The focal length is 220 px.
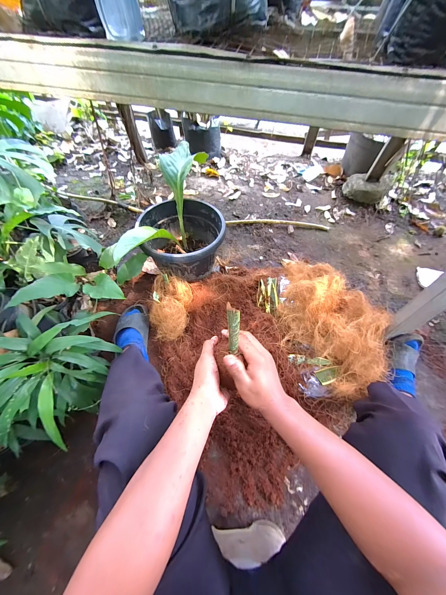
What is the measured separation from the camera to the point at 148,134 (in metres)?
1.836

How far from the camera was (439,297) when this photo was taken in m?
0.574

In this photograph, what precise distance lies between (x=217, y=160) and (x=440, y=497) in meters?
1.787

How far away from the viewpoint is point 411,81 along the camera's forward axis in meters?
0.336

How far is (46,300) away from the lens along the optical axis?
80.5 centimetres

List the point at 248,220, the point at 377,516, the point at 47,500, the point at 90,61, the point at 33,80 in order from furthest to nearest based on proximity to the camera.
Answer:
the point at 248,220 → the point at 47,500 → the point at 33,80 → the point at 90,61 → the point at 377,516

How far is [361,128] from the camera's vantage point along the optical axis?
1.277 feet

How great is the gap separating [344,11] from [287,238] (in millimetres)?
779

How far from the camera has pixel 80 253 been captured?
96.5 cm

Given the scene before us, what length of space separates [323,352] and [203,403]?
0.508 m

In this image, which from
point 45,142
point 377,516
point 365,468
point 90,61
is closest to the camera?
point 377,516

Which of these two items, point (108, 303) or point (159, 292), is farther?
point (108, 303)

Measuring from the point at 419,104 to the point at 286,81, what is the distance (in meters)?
0.212

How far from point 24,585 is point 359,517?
799 millimetres

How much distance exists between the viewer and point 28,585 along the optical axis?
52.7cm

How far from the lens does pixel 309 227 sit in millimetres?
1205

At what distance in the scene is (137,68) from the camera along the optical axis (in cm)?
40.4

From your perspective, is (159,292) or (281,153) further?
(281,153)

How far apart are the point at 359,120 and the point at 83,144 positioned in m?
2.014

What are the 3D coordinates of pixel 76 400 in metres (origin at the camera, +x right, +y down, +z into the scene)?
(-0.372, 0.260, 0.563)

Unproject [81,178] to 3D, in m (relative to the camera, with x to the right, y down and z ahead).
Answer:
(-0.919, -0.776, 1.443)

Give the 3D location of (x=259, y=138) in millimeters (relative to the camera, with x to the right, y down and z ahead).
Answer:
(286, -1243, 1737)

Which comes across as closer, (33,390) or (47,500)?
(33,390)
